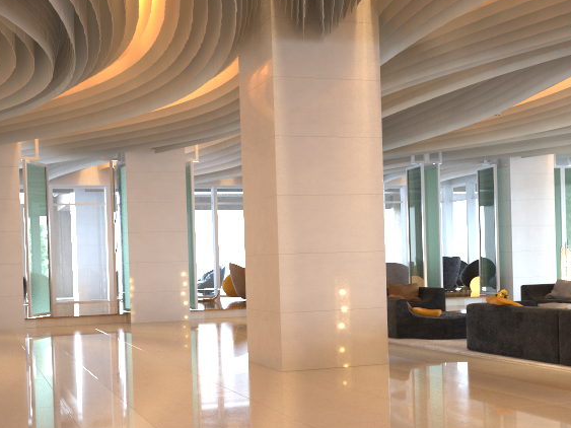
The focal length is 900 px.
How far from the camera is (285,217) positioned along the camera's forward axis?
9.56m

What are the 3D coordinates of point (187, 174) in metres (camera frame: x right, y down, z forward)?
(-2.14, -0.84, 19.73)

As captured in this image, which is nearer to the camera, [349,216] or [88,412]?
[88,412]

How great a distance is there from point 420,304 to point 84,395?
9694mm

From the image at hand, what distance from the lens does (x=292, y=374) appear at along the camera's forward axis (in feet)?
30.1

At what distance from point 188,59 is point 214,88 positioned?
2.90 m

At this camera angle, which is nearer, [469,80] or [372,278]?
[372,278]

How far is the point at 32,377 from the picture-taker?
31.6 ft

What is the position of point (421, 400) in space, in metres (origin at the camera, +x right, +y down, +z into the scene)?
(1.11, 1.52, 7.24)

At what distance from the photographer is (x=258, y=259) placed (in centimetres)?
1019

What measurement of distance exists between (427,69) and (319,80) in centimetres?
243

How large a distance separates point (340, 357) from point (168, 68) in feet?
16.3

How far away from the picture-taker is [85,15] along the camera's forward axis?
31.6 feet

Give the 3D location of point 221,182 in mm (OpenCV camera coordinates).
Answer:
(-1884, -929, 26746)

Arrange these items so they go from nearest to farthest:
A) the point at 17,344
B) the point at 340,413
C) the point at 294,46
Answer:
the point at 340,413
the point at 294,46
the point at 17,344

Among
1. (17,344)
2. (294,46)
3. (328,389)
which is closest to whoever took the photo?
(328,389)

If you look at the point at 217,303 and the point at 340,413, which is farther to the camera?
the point at 217,303

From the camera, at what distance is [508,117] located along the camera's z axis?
17.4 m

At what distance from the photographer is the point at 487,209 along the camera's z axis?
879 inches

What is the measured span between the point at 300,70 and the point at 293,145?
81 cm

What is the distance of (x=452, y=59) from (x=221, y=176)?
14.0 m

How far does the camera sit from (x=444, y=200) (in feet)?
97.2

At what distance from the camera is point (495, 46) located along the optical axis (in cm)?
1053
